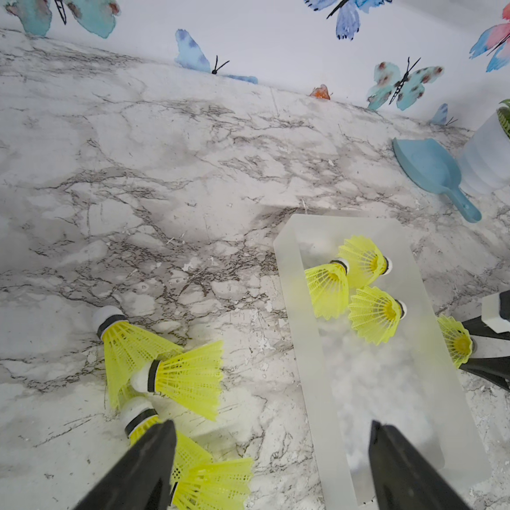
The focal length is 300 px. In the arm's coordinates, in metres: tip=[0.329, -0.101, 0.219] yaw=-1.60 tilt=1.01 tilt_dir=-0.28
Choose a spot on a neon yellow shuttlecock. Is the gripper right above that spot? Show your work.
Neon yellow shuttlecock: at (376, 311)
Spot straight below the gripper: (191, 436)
Gap right in the picture: about 0.203 m
Gap up in the picture: about 0.126 m
Picture right, in the arm's axes = (cos(yaw), sin(yaw)) = (cos(-1.60), sin(-1.60)) = (-0.029, -1.000)
Picture up, in the arm's axes = (-sin(yaw), cos(yaw)) = (1.000, -0.029)
Move = gap right * picture right + gap up * picture up = 0.203 * (-0.029, -1.000) + 0.126 * (1.000, -0.029) = (0.120, -0.207) m
Goal = tip + move = (0.329, -0.101) + (0.120, -0.207) = (0.449, -0.308) m
Distance to move = sqrt(0.120^2 + (-0.207)^2) = 0.239 m
Lined up (within 0.02 m)? 0.239 >= 0.02, so no
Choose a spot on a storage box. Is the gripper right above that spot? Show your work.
Storage box: at (393, 382)
Spot straight below the gripper: (191, 436)
Gap right in the picture: about 0.242 m
Gap up in the picture: about 0.055 m
Picture right, in the arm's axes = (cos(yaw), sin(yaw)) = (cos(-1.60), sin(-1.60)) = (-0.029, -1.000)
Picture up, in the arm's axes = (-sin(yaw), cos(yaw)) = (1.000, -0.029)
Move = gap right * picture right + gap up * picture up = 0.242 * (-0.029, -1.000) + 0.055 * (1.000, -0.029) = (0.048, -0.244) m
Goal = tip + move = (0.329, -0.101) + (0.048, -0.244) = (0.377, -0.345) m
Distance to move = sqrt(0.048^2 + (-0.244)^2) = 0.249 m
Lined up (within 0.02 m)? 0.249 >= 0.02, so no
